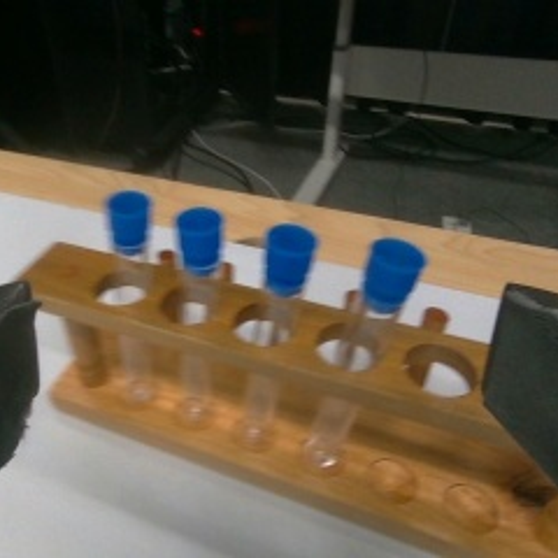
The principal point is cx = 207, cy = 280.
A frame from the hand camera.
> Write the position of the test tube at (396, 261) relative to the camera as x, y, z, in metres, using the axes x right, y down, z forward.
(0.055, -0.005, 0.146)
